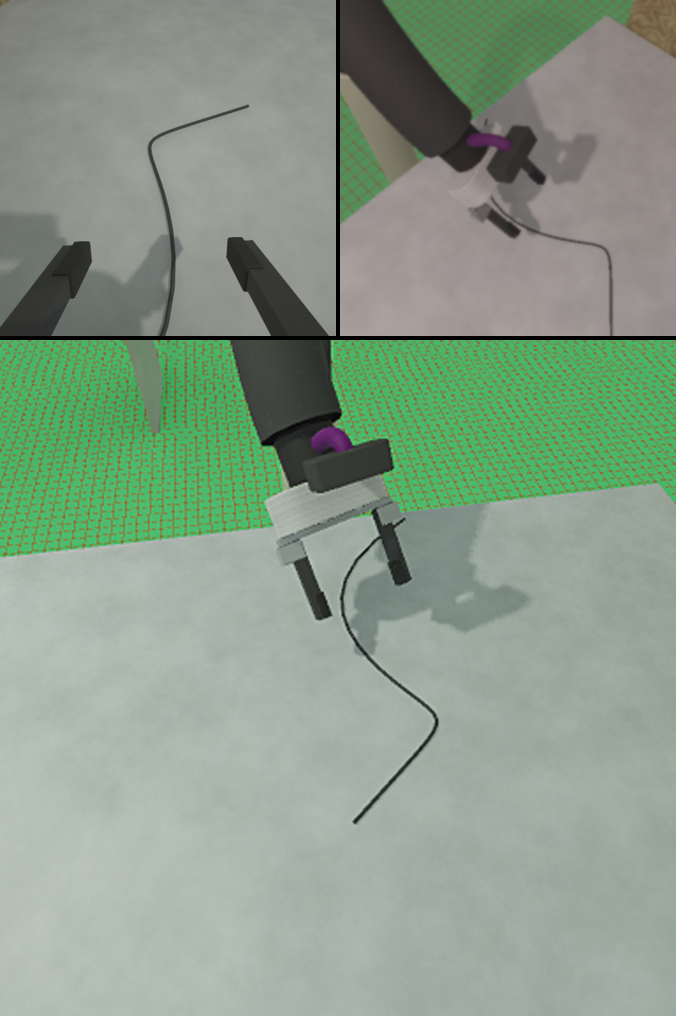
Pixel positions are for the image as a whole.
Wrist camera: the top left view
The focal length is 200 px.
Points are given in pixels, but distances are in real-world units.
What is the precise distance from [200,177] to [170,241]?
65 millimetres

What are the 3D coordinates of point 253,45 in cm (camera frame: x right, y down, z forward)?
(12.6, -18.3, 30.2)

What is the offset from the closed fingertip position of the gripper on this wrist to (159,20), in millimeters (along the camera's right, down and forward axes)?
(-9, -291, 233)

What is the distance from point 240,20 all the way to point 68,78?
0.955 ft

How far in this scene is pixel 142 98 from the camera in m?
0.248

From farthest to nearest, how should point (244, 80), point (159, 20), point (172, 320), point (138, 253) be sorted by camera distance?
point (159, 20)
point (244, 80)
point (138, 253)
point (172, 320)

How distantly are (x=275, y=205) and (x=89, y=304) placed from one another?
167mm

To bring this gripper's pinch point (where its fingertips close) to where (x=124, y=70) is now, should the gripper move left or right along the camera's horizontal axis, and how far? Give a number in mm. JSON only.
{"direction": "left", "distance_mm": 55}

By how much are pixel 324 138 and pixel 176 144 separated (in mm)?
156

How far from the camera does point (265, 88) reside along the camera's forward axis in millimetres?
255

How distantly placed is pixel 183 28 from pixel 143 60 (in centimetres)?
10.3

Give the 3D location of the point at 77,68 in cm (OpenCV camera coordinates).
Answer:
(-12.4, -13.6, 27.9)

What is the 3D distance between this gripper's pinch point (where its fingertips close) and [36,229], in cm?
12.4

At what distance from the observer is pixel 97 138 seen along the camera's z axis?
0.716 ft

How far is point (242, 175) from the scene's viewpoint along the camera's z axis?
19.4 cm

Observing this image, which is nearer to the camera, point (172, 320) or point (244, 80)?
point (172, 320)

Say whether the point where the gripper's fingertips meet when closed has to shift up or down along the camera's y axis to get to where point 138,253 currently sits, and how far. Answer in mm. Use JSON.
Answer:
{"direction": "down", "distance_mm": 24}

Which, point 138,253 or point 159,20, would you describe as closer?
point 138,253

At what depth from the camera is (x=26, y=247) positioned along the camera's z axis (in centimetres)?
16.4

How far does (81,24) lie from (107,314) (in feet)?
1.334

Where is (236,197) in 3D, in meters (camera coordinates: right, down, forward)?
(0.062, 0.026, 0.183)

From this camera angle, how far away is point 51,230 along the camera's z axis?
170 mm

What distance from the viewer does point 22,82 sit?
26.5cm

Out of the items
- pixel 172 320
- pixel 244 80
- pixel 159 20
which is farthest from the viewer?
pixel 159 20

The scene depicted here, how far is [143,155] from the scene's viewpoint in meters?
0.207

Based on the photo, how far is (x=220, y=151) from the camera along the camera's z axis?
8.18 inches

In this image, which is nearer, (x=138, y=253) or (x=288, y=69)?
(x=138, y=253)
